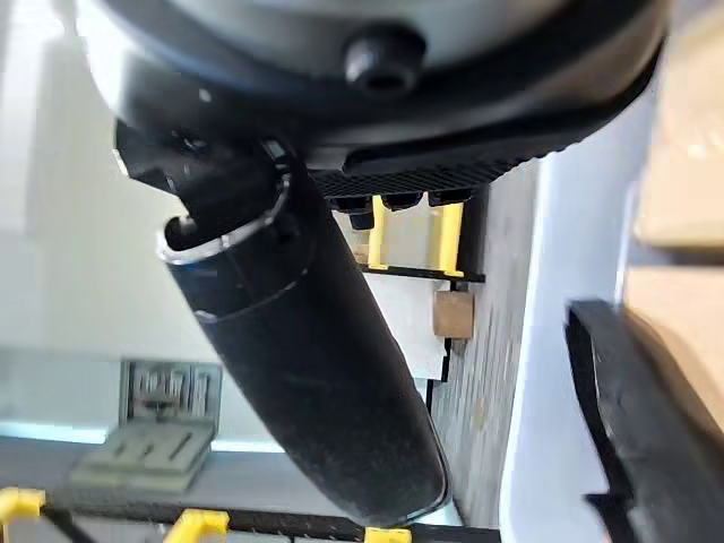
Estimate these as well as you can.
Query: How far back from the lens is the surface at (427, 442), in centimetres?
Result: Estimated at 8.5 cm.
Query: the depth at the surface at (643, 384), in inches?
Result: Depth: 8.4 in.
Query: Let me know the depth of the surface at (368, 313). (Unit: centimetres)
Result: Roughly 7.0 cm.
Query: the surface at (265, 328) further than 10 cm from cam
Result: No
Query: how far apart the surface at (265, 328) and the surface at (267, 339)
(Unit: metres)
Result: roughly 0.002 m
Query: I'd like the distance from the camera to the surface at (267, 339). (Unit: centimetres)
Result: Somewhere near 6.1 cm.
